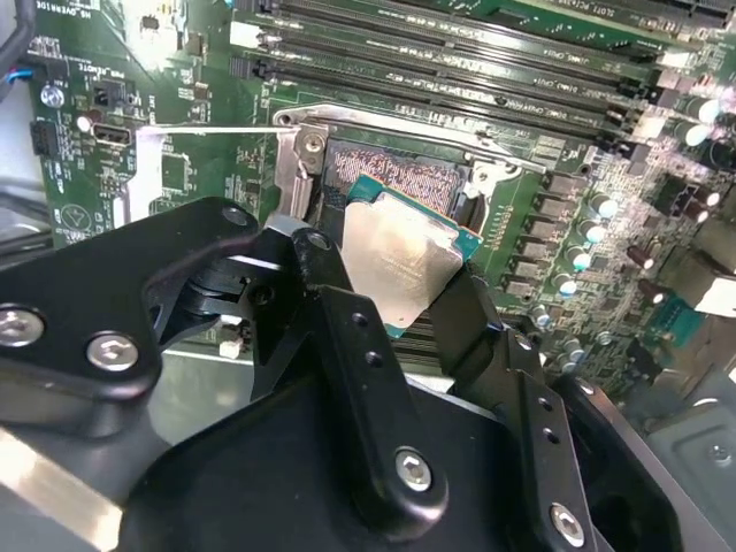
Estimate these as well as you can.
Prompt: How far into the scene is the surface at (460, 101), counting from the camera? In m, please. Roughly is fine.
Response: About 0.17 meters from the camera.

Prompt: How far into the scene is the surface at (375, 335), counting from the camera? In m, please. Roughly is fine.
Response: About 0.08 meters from the camera.

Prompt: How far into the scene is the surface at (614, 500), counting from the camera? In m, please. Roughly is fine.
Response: About 0.09 meters from the camera.

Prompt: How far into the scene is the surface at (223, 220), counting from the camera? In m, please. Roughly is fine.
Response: About 0.10 meters from the camera.

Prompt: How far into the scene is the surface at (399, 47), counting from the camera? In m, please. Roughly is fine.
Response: About 0.16 meters from the camera.

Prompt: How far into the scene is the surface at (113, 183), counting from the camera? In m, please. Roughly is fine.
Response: About 0.19 meters from the camera.

